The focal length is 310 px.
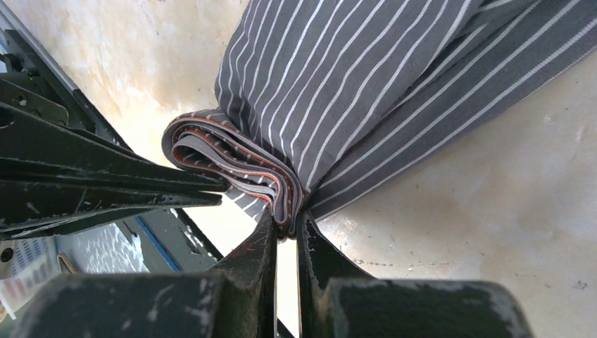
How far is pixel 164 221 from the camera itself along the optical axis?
27.2cm

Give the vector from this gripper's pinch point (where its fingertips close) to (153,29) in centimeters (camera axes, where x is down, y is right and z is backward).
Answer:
(-11.0, -8.8, -4.3)

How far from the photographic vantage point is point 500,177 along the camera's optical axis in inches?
3.94

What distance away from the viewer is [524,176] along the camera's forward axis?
0.096 meters

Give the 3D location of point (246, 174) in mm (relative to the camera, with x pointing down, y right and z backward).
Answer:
(1, -23, -134)

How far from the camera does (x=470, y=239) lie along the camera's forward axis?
0.370 feet

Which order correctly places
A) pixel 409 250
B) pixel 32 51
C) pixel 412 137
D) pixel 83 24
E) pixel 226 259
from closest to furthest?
pixel 226 259 → pixel 412 137 → pixel 409 250 → pixel 83 24 → pixel 32 51

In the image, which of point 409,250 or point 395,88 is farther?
point 409,250

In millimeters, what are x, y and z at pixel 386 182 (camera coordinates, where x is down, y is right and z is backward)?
(4, 34, -119)

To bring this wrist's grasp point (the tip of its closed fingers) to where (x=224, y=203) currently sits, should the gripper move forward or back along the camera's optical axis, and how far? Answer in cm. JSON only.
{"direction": "forward", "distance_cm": 5.8}

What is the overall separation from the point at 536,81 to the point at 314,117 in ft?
0.237

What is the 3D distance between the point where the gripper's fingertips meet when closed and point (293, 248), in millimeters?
38

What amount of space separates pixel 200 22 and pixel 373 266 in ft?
0.508

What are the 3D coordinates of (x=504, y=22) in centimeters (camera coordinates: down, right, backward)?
(-4.1, 5.7, -8.3)

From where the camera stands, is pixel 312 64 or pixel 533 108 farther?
pixel 312 64

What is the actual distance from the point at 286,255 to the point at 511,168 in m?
0.125

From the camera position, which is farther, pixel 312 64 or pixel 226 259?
pixel 312 64

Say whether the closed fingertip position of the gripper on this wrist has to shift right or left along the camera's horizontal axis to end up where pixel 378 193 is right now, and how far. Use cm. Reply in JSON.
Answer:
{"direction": "right", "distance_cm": 3.8}

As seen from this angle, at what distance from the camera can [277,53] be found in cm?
12.9

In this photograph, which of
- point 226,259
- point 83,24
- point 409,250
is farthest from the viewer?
point 83,24

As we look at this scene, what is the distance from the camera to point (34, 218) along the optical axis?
0.091 metres

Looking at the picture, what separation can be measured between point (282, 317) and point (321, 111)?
0.152m

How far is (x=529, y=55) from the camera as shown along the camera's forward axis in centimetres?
8.2

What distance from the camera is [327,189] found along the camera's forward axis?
5.27 inches

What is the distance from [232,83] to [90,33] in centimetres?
18.5

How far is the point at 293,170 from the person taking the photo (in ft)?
0.444
